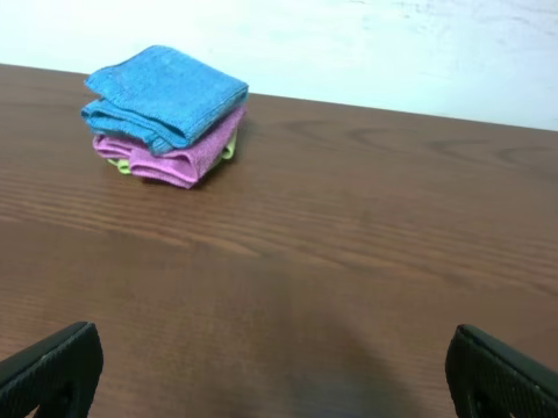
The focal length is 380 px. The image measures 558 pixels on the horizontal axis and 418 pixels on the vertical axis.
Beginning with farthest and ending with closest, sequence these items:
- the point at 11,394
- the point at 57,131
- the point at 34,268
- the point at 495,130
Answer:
the point at 495,130, the point at 57,131, the point at 34,268, the point at 11,394

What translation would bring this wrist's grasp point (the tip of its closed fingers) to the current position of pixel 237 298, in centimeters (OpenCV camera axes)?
(-2.9, 3.6, 19.7)

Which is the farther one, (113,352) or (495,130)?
(495,130)

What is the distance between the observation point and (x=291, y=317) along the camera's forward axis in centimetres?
28.4

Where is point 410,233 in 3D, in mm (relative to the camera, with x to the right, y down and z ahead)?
(128, 24, 371)

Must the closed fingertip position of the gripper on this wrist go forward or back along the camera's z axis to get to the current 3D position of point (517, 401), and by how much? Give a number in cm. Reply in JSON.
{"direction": "back", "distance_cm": 2.5}

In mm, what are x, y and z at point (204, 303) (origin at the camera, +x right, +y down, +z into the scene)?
(-57, 72, 286)

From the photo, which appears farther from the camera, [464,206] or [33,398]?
[464,206]

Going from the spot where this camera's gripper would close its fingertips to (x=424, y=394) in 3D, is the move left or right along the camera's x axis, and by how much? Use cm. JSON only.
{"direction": "right", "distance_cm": 9.8}

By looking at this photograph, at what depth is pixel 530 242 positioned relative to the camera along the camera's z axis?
375mm

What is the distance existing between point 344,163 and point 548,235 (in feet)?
0.737

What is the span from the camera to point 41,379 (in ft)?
0.235

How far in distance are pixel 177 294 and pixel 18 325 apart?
110 mm

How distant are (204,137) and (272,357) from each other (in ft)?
0.722

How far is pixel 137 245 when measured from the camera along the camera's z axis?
327 mm

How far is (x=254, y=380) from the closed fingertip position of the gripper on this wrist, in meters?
0.168

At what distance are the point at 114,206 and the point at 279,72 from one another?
1.196 feet

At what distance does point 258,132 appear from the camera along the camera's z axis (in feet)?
1.662

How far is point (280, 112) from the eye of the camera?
0.562m

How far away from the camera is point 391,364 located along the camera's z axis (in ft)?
0.858

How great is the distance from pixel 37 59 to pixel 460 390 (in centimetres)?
78.0

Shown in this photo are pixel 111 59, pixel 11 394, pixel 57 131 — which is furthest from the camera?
pixel 111 59

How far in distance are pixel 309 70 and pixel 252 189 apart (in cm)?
29.2

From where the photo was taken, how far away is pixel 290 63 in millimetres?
599

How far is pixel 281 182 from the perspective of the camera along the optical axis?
420 mm

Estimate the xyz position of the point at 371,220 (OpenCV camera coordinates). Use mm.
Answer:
(93, 11, 382)
